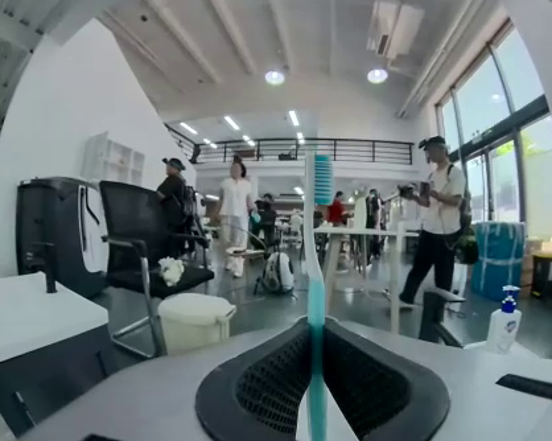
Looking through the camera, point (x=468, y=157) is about 283.9 cm away.
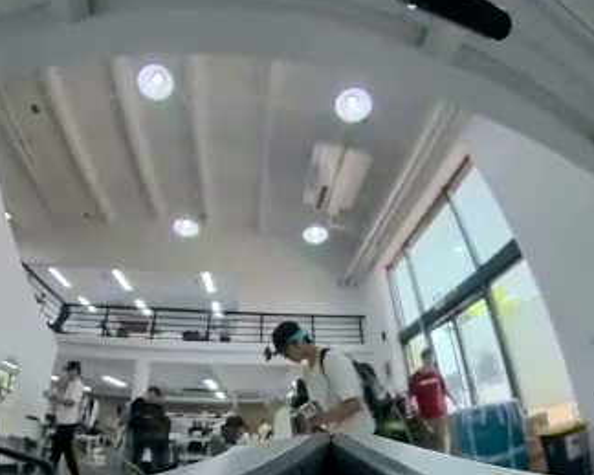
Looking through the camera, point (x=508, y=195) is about 282.0 cm away.
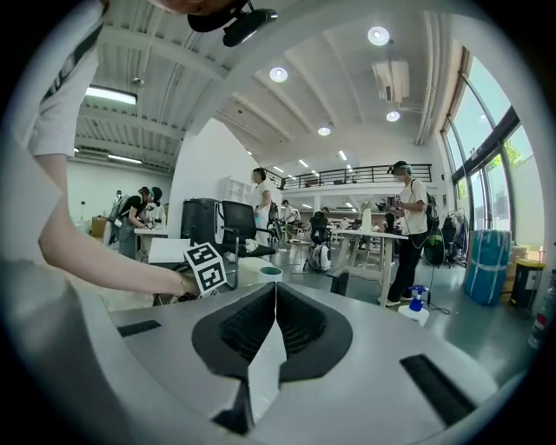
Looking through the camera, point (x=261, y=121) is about 516.1 cm away.
